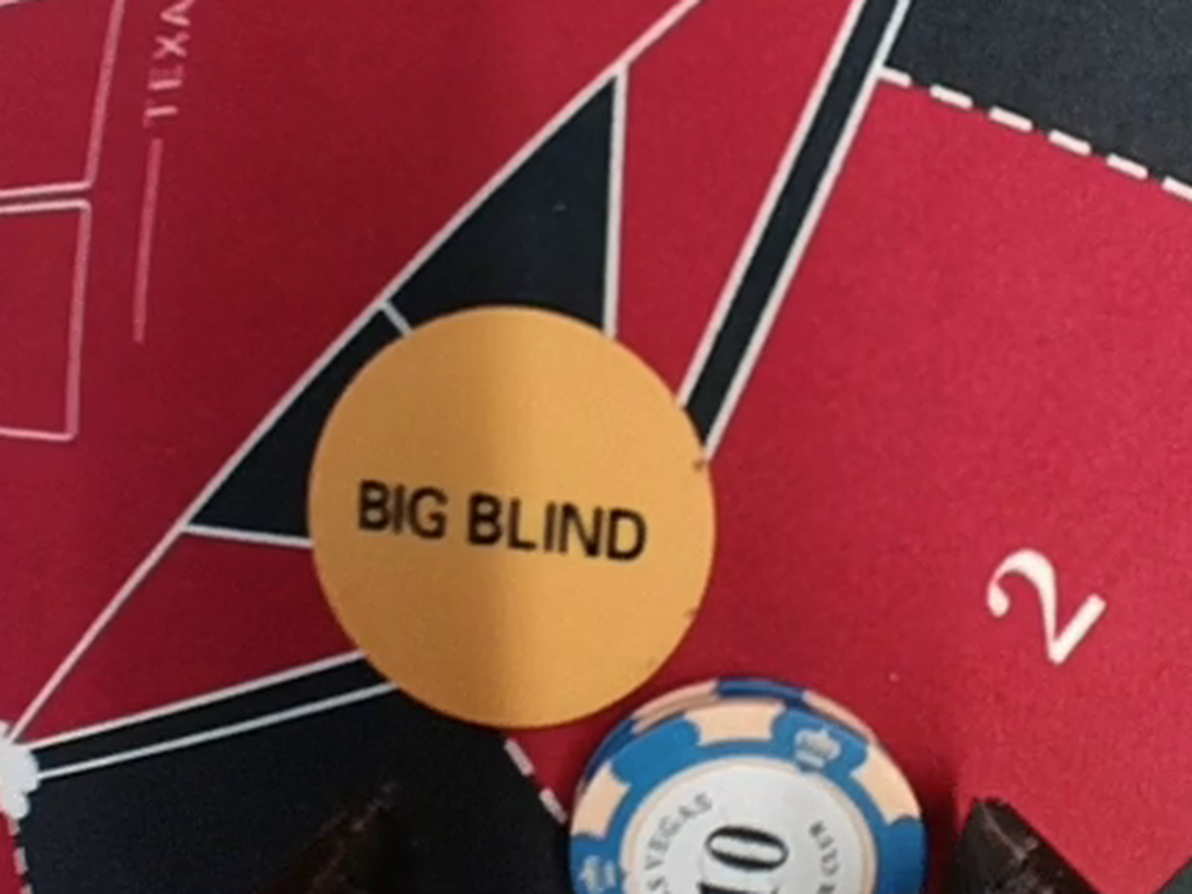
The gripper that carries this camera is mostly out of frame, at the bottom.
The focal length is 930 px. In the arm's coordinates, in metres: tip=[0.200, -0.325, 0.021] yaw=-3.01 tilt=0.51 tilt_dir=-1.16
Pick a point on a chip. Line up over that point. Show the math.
Chip: at (749, 834)
Spot straight below the gripper: (679, 853)
Offset right in the image ≈ 0.008 m
Offset up in the image ≈ 0.003 m
Image right, in the arm's axes = (cos(yaw), sin(yaw)) = (cos(-3.01), sin(-3.01)) = (-0.991, -0.131)
Image up, in the arm's axes = (-sin(yaw), cos(yaw)) = (0.131, -0.991)
Move = offset right * image right + offset up * image up = 0.008 * (-0.991, -0.131) + 0.003 * (0.131, -0.991) = (-0.008, -0.004) m
New position = tip + move = (0.200, -0.325) + (-0.008, -0.004) = (0.192, -0.329) m
Distance to move = sqrt((-0.008)^2 + (-0.004)^2) = 0.009 m
Lined up to begin with (within 0.02 m)? 0.009 < 0.02, so yes
